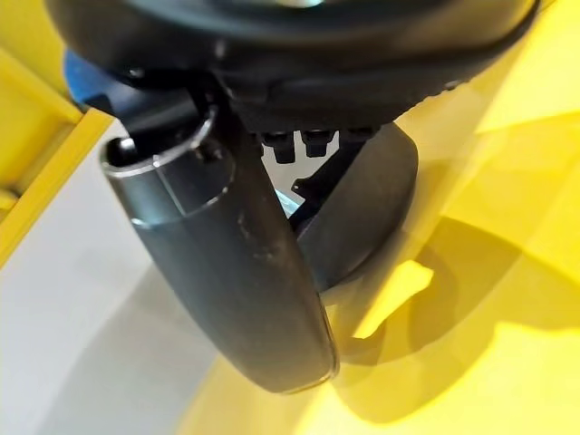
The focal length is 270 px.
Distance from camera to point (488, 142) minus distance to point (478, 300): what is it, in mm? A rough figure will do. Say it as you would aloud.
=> Forty-six millimetres.
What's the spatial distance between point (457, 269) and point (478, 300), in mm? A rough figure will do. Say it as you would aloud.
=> Seventeen millimetres.
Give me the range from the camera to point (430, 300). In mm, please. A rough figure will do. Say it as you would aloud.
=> One hundred ten millimetres.
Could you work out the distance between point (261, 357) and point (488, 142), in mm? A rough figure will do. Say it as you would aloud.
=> One hundred forty-nine millimetres.
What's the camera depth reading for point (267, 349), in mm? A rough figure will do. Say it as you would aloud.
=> Seventy-four millimetres.
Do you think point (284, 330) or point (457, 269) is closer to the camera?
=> Point (284, 330).
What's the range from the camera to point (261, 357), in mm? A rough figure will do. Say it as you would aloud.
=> Seventy-six millimetres.
